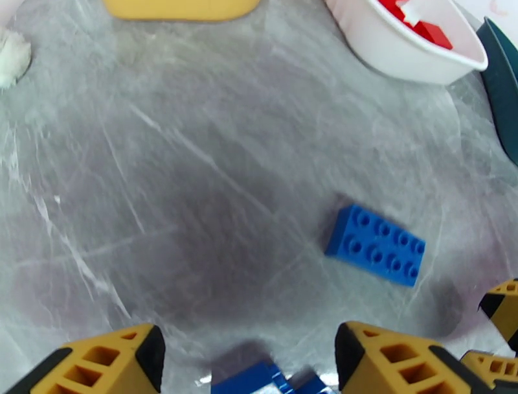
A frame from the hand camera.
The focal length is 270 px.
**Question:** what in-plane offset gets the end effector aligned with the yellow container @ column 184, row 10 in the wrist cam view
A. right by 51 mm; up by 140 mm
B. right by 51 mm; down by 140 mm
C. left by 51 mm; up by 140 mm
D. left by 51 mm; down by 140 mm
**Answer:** C

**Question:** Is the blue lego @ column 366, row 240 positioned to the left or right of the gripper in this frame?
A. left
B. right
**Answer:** B

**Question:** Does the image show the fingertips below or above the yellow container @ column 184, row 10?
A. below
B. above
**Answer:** A

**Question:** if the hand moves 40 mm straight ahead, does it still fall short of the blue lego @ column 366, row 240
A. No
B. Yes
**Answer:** B

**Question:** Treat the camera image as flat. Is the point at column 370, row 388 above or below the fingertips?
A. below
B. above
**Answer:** A

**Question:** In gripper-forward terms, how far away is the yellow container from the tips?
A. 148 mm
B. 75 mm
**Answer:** A

